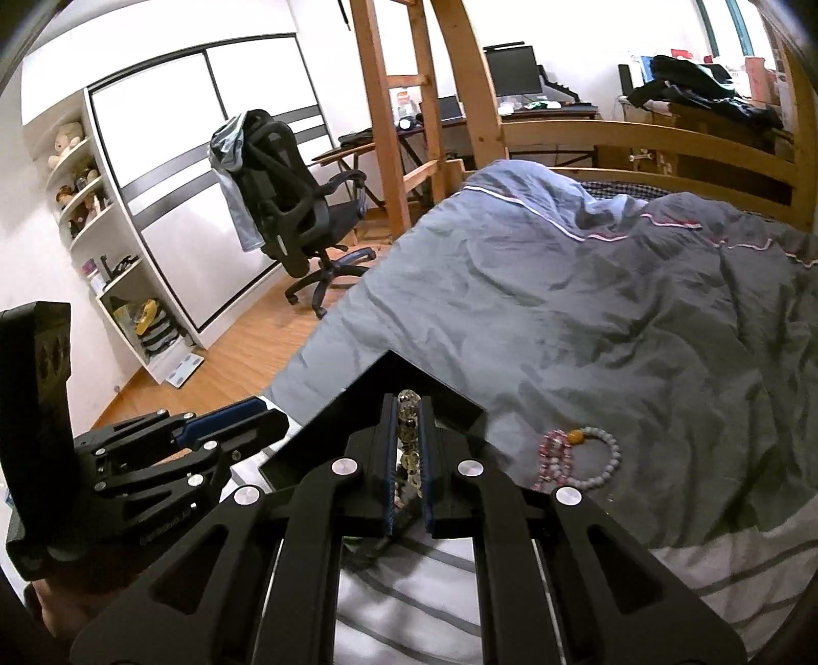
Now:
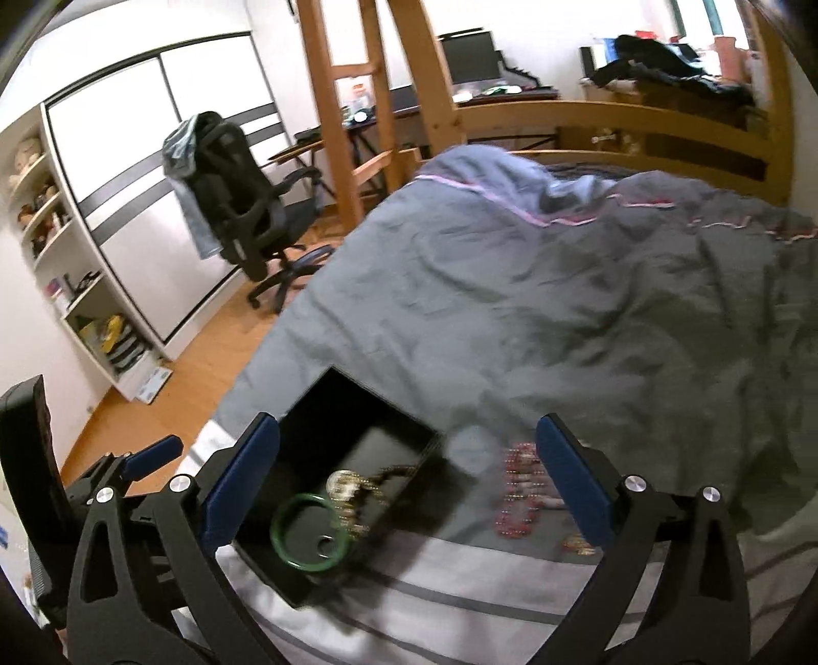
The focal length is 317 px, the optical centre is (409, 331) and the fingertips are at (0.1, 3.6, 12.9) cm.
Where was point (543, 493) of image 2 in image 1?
[570, 476]
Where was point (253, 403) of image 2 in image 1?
[306, 382]
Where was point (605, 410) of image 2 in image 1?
[628, 406]
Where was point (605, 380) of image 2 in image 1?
[629, 381]
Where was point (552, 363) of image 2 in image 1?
[583, 363]
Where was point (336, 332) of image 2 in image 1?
[389, 323]
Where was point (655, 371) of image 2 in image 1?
[674, 375]
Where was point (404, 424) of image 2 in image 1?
[455, 404]
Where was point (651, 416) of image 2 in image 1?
[669, 414]
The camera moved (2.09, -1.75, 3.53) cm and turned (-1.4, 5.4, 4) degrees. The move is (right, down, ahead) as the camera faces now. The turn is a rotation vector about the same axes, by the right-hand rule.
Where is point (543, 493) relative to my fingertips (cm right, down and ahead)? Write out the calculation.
Match in image 1: (570, 476)
Lens distortion: too large to triangulate
Depth ≈ 21.4 cm
Right of the camera ≈ 10.8 cm
Down from the camera ≈ 13.1 cm
From the fingertips = (right, down, depth) - fingertips = (10.8, 13.1, 21.4) - (0.1, 3.6, 12.9) = (10.7, 9.5, 8.5) cm
Between the fingers? no
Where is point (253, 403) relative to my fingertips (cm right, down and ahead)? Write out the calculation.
Match in image 1: (306, 382)
Lens distortion: too large to triangulate
Depth ≈ 31.0 cm
Right of the camera ≈ -17.0 cm
Down from the camera ≈ 7.9 cm
From the fingertips = (right, down, depth) - fingertips = (-17.0, 7.9, 31.0) - (0.1, 3.6, 12.9) = (-17.1, 4.3, 18.1) cm
Between the fingers? no
